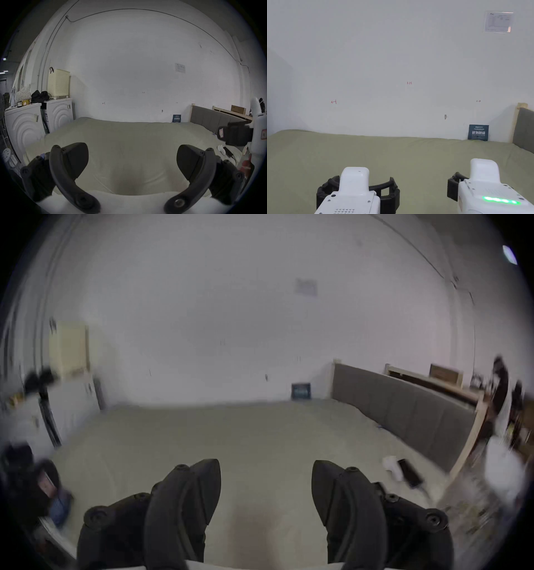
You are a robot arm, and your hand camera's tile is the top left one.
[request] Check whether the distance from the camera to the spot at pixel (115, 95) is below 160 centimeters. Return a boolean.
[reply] True
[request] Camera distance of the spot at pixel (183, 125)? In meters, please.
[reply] 1.053
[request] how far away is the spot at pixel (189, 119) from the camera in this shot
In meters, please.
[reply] 1.272
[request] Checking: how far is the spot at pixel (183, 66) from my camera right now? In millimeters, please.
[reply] 1159
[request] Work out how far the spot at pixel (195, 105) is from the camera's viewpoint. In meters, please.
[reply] 1.120
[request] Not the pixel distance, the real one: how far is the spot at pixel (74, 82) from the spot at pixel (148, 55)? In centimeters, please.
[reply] 142.8
